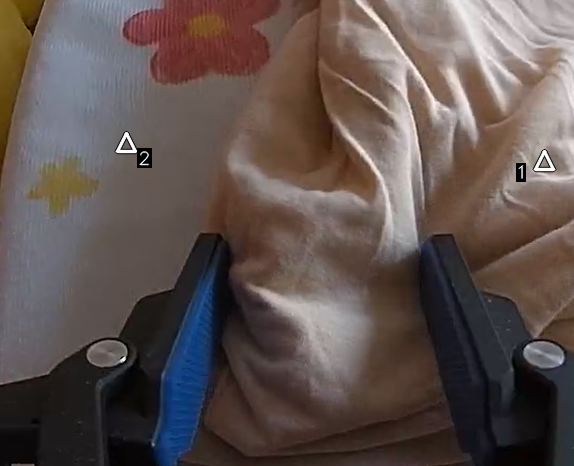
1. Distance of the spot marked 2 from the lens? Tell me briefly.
Approximately 152 millimetres.
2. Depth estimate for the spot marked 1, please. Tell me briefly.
Close to 119 millimetres.
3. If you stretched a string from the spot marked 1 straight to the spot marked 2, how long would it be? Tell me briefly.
Estimated: 111 millimetres.
